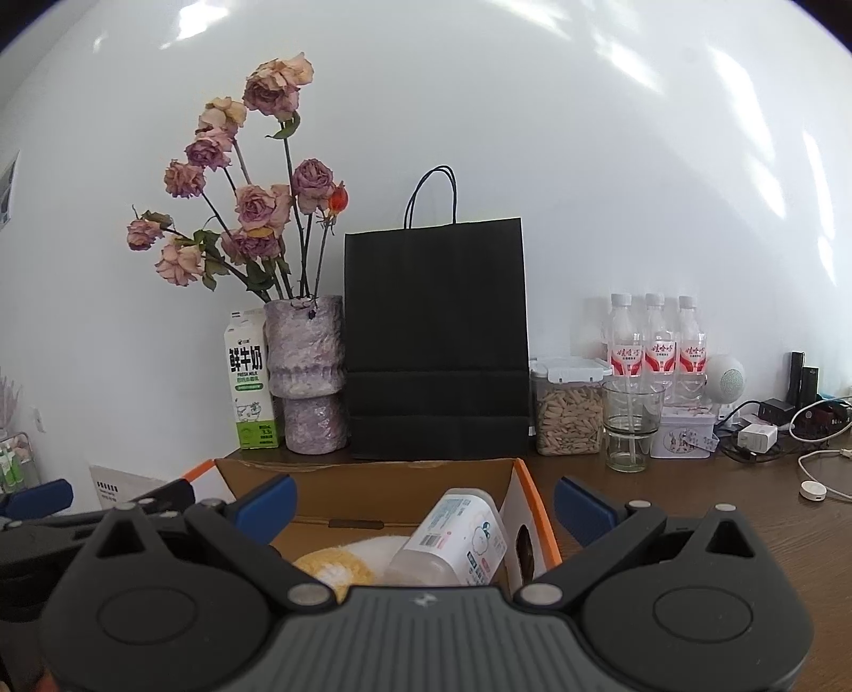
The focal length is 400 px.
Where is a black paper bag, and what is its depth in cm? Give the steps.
Pixel: (436, 341)
Endpoints: (346, 314), (525, 311)
Size in the image = sqrt((525 - 346)^2 + (314 - 311)^2) = 179 px
Actual size: about 24.8 cm
Depth = focal length * actual size / size in the image = 400 * 24.8 / 179 = 55.4 cm
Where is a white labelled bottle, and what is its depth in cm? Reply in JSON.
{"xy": [458, 537], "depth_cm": 23.5}
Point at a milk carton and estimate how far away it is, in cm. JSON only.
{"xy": [250, 378], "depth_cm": 61.2}
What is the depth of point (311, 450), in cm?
60.4
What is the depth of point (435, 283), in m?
0.527
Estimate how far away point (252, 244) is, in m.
0.458
